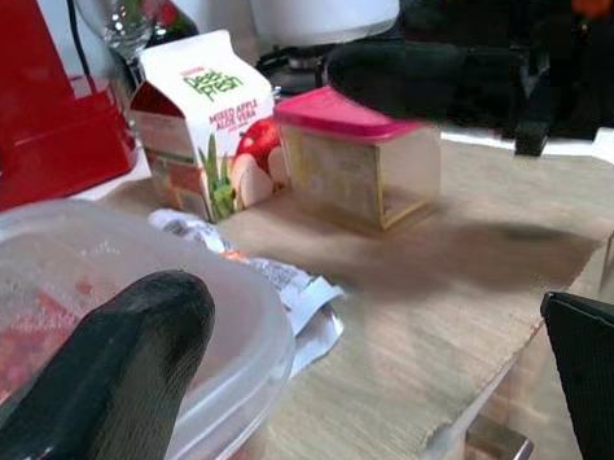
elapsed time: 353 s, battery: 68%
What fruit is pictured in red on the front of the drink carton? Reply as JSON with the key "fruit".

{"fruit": "apple"}

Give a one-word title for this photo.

Countertop

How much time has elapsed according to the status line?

353 seconds

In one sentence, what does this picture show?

A cluttered kitchen counter holds a juice carton, a clear container with a pink lid, a crumpled wrapper and a translucent lidded tub, with dark gripper parts at the edges.

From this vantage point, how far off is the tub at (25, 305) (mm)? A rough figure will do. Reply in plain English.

188 mm.

